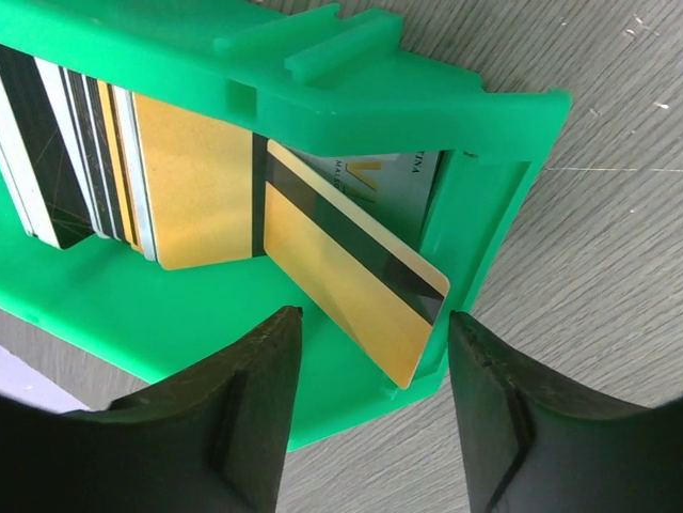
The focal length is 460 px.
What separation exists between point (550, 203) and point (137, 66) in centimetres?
12.3

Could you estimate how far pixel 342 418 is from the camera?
156mm

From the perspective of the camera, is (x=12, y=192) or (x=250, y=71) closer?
(x=250, y=71)

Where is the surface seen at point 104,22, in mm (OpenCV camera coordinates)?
(-45, -45, 92)

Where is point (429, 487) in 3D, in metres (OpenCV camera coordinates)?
(0.054, 0.142, 0.278)

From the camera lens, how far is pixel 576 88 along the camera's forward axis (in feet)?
0.413

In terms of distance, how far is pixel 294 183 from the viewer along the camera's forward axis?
163mm

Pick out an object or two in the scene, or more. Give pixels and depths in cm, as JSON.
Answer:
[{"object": "credit cards", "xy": [90, 160], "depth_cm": 17.2}, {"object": "green bin", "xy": [387, 80], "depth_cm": 10.9}]

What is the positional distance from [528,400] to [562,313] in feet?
0.374

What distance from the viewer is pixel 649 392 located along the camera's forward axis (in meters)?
0.171

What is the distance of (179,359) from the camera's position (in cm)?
16.5

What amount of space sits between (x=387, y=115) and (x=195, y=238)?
123 mm

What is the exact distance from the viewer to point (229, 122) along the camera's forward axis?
88 millimetres

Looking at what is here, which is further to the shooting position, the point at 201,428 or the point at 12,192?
the point at 12,192

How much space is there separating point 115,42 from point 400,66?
6.8 centimetres

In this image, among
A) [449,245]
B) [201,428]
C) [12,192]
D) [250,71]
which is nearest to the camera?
[201,428]

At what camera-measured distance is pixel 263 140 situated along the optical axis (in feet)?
0.538

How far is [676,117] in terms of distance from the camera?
119mm
